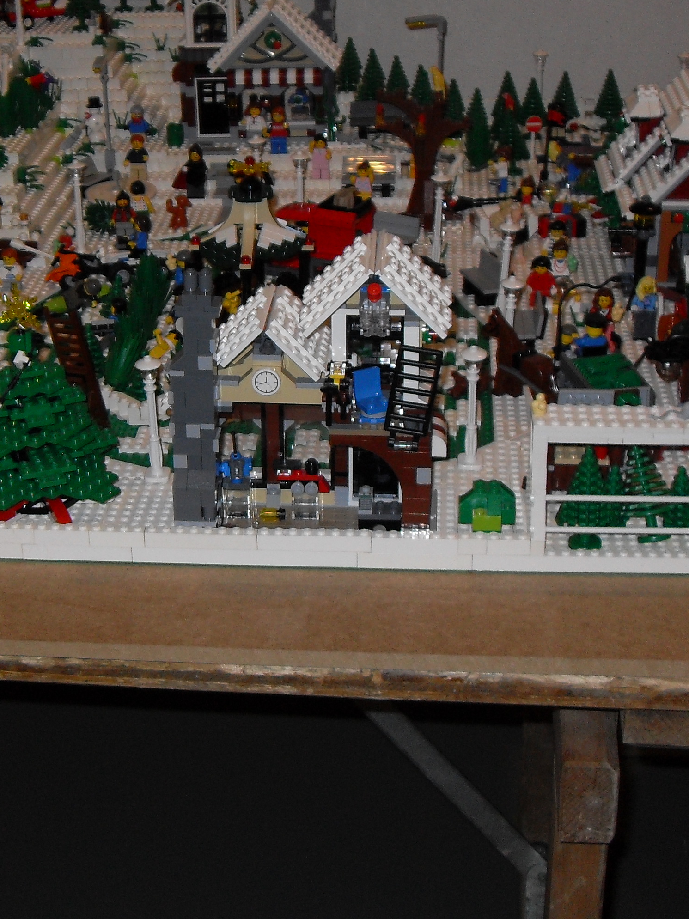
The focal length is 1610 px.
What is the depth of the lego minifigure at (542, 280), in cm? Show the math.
Edges: (540, 255), (545, 299)
Actual size ≈ 3.3 cm
Size in the image = √((545 − 540)² + (299 − 255)²) = 44 px
Depth = focal length × actual size / size in the image = 1610 × 3.3 / 44 = 120.8 cm
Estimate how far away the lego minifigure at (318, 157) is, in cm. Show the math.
Edges: (319, 134), (320, 179)
Actual size ≈ 4.1 cm
Size in the image = √((320 − 319)² + (179 − 134)²) = 45 px
Depth = focal length × actual size / size in the image = 1610 × 4.1 / 45 = 146.7 cm
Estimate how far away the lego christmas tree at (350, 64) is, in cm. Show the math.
Edges: (351, 36), (343, 91)
Actual size ≈ 5.7 cm
Size in the image = √((351 − 343)² + (91 − 36)²) = 56 px
Depth = focal length × actual size / size in the image = 1610 × 5.7 / 56 = 163.9 cm
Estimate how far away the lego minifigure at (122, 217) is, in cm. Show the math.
Edges: (123, 191), (123, 244)
Actual size ≈ 4.7 cm
Size in the image = 244 − 191 = 53 px
Depth = focal length × actual size / size in the image = 1610 × 4.7 / 53 = 142.8 cm
